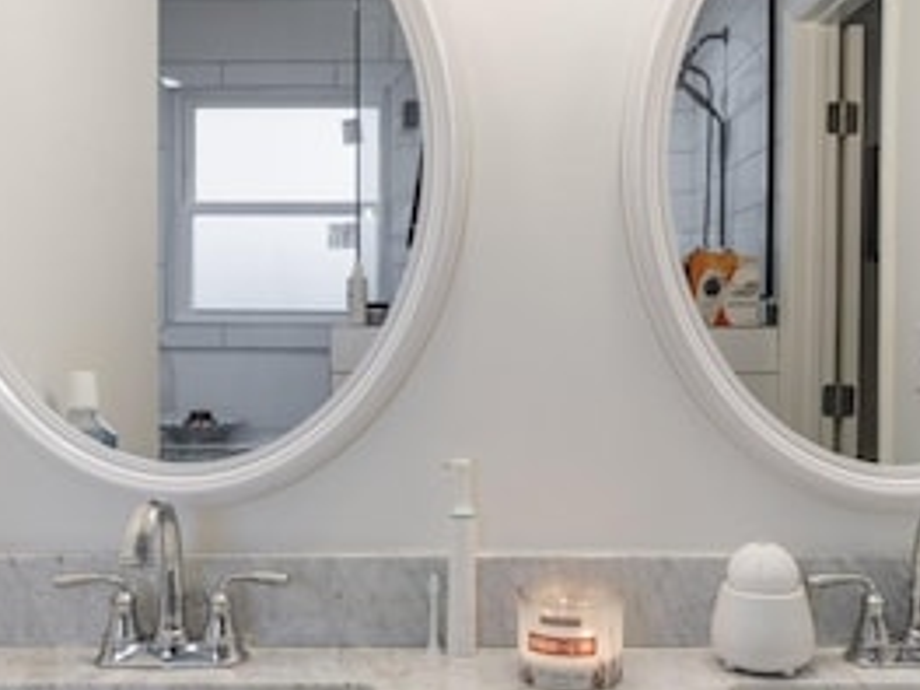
Q: Estimate how far from the lens the chrome faucet at [162, 600] is.
1) 2.62 metres
2) 0.65 metres
3) 0.32 metres
4) 1.30 metres
A: 4
Q: How far away does the oval mirror at [183, 159] sit from the point where this was shot?
1) 0.48 metres
2) 1.37 metres
3) 0.81 metres
4) 2.31 metres
A: 2
Q: What is the depth value of the white oval mirror frame at [435, 162]?
1) 2.31 metres
2) 0.79 metres
3) 1.35 metres
4) 0.46 metres
A: 3
